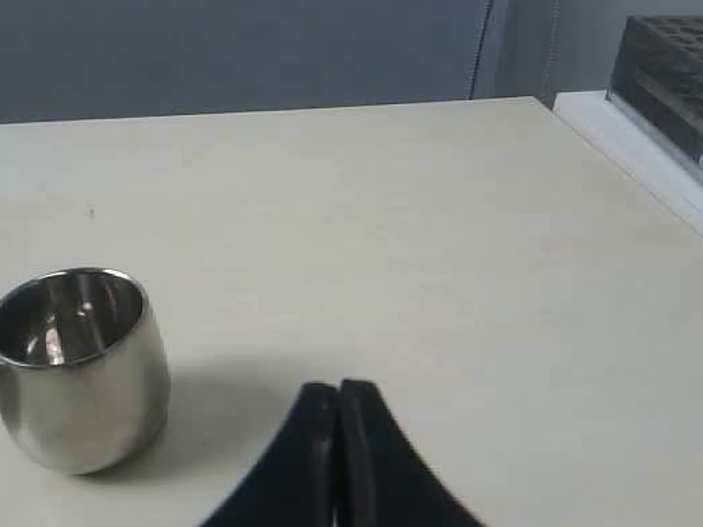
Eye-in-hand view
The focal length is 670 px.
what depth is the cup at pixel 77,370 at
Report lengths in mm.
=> Approximately 270mm
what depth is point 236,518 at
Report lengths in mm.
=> Approximately 74mm
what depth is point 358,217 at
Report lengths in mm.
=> Approximately 512mm
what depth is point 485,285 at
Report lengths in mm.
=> Approximately 449mm
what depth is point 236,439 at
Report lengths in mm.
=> Approximately 336mm
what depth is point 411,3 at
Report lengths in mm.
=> Approximately 884mm
